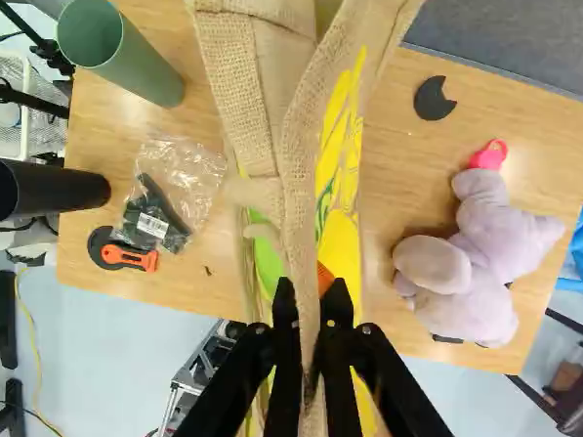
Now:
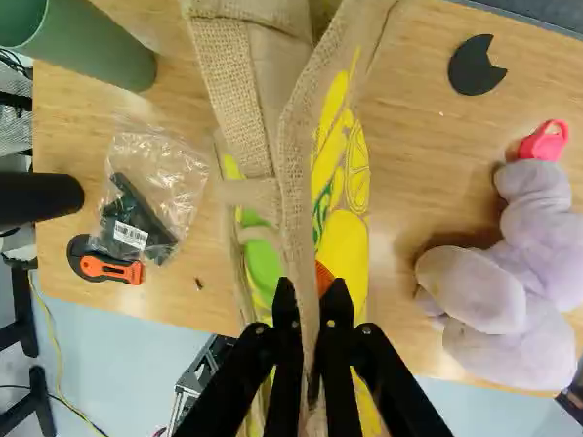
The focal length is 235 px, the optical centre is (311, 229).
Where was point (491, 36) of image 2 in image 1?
[444, 77]
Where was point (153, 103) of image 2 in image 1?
[180, 117]
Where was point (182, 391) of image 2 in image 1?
[177, 387]
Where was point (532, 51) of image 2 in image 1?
[477, 88]
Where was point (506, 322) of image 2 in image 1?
[457, 284]
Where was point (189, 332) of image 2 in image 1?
[178, 341]
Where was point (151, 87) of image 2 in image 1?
[180, 105]
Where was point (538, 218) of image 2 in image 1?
[482, 211]
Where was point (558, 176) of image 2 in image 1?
[497, 180]
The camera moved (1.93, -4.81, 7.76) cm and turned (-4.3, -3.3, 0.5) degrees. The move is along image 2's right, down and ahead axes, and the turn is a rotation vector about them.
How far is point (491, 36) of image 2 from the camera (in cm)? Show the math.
Same point in image 1: (444, 77)
Lens distortion: too large to triangulate
Depth by eye ≈ 31.1 cm
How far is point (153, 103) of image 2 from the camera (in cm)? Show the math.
Same point in image 1: (180, 117)
Lens distortion: small
With the camera's turn undone = (180, 117) rotated by (4.3, 3.3, -0.5) degrees = (192, 99)
Disparity in x = 192 - 153 = 39 px
Pixels from centre = 192 - 311 = -119 px
Depth = (focal length * move right - pixels from centre * move ahead) / disparity = (235 * 1.93 - (-119) * 7.76) / 39 = (453.55 - (-923.44)) / 39 = 1376.99 / 39 = 35.3 cm
